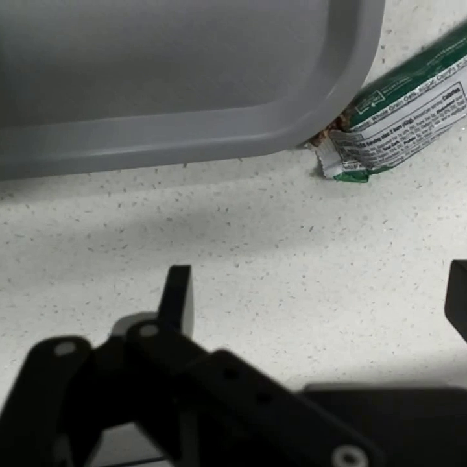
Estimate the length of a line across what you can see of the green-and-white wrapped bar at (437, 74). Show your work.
Physical span ~ 3.9 cm
Endpoints: (423, 50), (464, 117)
Span in the image = sqrt((464 - 423)**2 + (117 - 50)**2) = 79 px
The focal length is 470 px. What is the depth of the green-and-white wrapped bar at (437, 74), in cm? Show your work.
Depth = focal length * physical span / span in the image = 470 * 3.9 / 79 = 23.2 cm
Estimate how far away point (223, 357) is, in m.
0.09
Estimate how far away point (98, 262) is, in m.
0.29
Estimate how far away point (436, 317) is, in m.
0.37
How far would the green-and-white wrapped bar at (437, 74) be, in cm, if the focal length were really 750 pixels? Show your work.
Depth = focal length * physical span / span in the image = 750 * 3.9 / 79 = 37.0 cm
